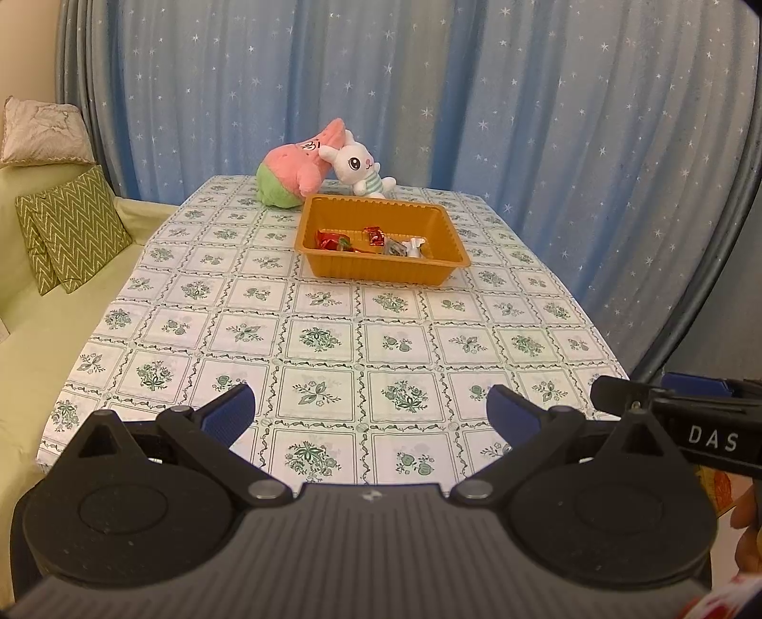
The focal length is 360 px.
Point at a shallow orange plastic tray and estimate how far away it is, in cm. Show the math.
Location: (381, 272)
Edge pixels: (297, 231), (462, 245)
Span in the image = sqrt((462 - 297)**2 + (245 - 231)**2) = 166 px
Actual span ~ 27.3 cm
Depth = focal length * actual span / span in the image = 360 * 27.3 / 166 = 59.2 cm
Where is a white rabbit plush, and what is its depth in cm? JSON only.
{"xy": [360, 167], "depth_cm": 74.9}
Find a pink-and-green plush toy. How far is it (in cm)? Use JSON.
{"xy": [295, 164], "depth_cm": 69.9}
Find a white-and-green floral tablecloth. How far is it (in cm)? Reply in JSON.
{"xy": [334, 334], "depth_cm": 47.1}
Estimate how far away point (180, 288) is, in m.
0.50
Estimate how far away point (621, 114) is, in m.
0.74
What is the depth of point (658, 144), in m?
0.81
